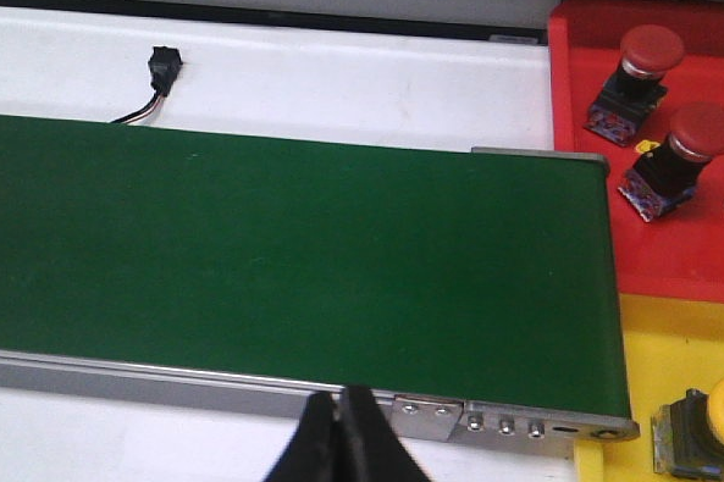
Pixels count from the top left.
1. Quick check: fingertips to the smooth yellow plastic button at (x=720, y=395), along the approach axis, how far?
14.2 centimeters
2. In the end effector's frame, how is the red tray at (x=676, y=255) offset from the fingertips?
right by 21.7 centimeters / down by 5.7 centimeters / forward by 27.7 centimeters
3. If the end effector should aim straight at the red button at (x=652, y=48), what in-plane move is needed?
right by 19.2 centimeters / up by 6.9 centimeters
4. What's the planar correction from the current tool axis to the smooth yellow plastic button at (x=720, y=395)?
right by 17.1 centimeters / down by 7.9 centimeters
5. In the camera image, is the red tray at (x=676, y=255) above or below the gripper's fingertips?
above
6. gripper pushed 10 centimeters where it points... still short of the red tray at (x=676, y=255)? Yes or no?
yes
